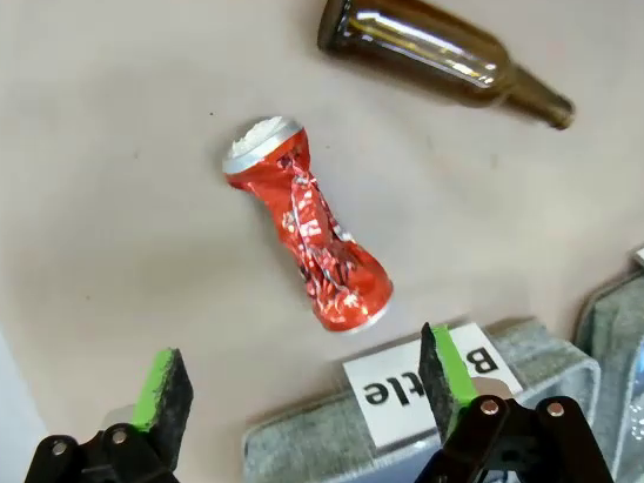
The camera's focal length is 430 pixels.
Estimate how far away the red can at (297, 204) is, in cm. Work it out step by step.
Actual size ≈ 13.1 cm
Opposite edges: (248, 129), (375, 321)
Size in pixels = √((375 - 248)² + (321 - 129)²) = 230 px
Distance = focal length × actual size / size in pixels = 430 × 13.1 / 230 = 24.5 cm
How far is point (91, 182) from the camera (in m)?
0.242
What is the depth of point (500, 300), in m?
0.318
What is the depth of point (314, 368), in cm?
29.7
